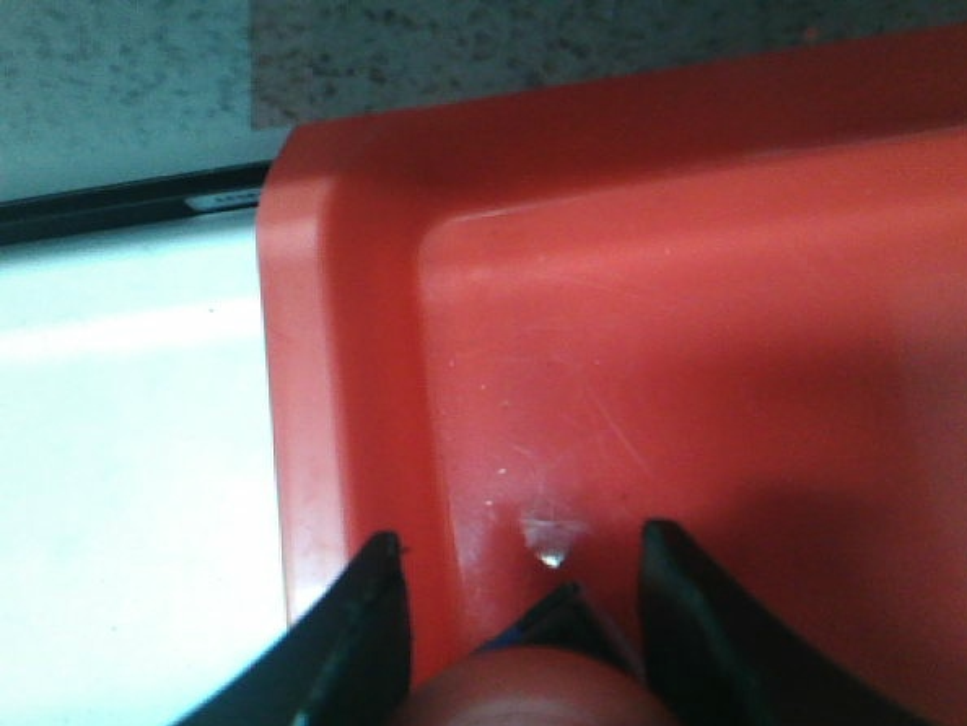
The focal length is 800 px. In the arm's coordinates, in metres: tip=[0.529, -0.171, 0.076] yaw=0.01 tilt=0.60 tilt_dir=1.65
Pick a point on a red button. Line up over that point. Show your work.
Red button: at (538, 717)
Spot straight below the gripper: (546, 585)
Gap right in the image ~ 0.001 m
Gap up in the image ~ -0.012 m
Image right, in the arm's axes = (cos(yaw), sin(yaw)) = (cos(0.01), sin(0.01)) = (1.000, 0.010)
Image up, in the arm's axes = (-sin(yaw), cos(yaw)) = (-0.010, 1.000)
Move = gap right * image right + gap up * image up = 0.001 * (1.000, 0.010) + (-0.012) * (-0.010, 1.000) = (0.001, -0.012) m
Goal = tip + move = (0.529, -0.171) + (0.001, -0.012) = (0.530, -0.183) m
Distance to move = sqrt(0.001**2 + (-0.012)**2) = 0.012 m
Already lined up (within 0.02 m)? 0.012 < 0.02, so yes
